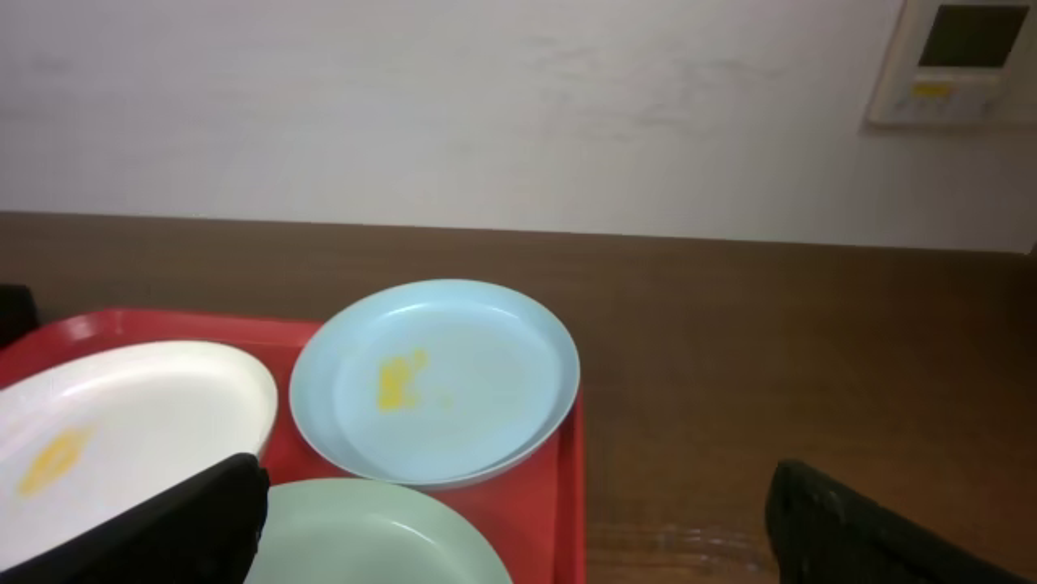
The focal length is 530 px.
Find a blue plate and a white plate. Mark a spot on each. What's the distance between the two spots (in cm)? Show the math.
Blue plate: pixel (438, 372), depth ≈ 36.8 cm
White plate: pixel (127, 419), depth ≈ 33.1 cm
Difference across the image ≈ 19.5 cm
Depth difference = 36.8 - 33.1 = 3.7 cm
Total distance = √(difference across the image² + depth difference²) = √(19.5² + 3.7²) = 19.8 cm
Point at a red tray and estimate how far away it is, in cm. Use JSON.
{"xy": [524, 508], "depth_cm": 28.6}
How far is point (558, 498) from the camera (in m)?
0.290
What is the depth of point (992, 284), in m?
0.528
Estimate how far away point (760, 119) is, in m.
0.546
